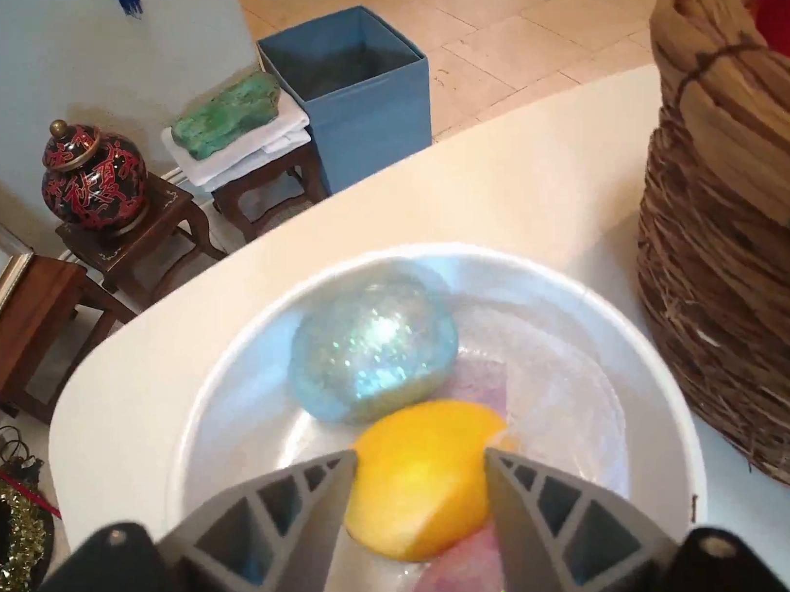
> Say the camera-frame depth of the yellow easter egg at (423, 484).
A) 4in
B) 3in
A) 4in
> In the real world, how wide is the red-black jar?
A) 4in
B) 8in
B) 8in
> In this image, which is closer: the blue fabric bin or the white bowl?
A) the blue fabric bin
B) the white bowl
B) the white bowl
